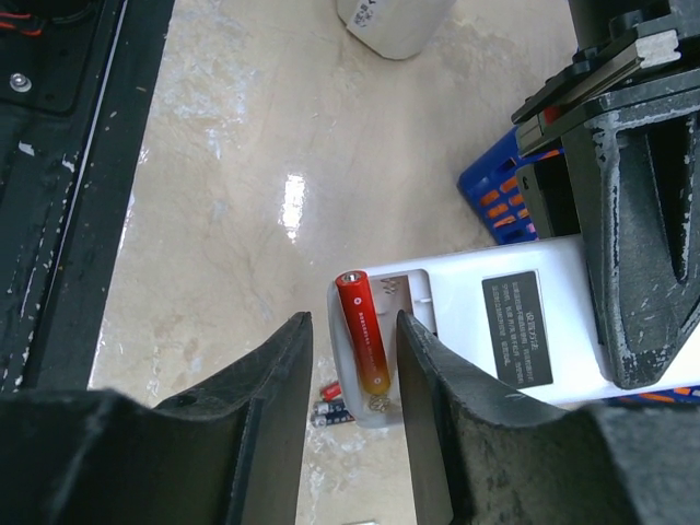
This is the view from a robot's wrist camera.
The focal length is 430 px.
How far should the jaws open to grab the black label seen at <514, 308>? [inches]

roughly 0.7 inches

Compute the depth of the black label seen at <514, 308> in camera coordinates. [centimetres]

roughly 13.5 centimetres

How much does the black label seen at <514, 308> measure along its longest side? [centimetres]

roughly 3.6 centimetres

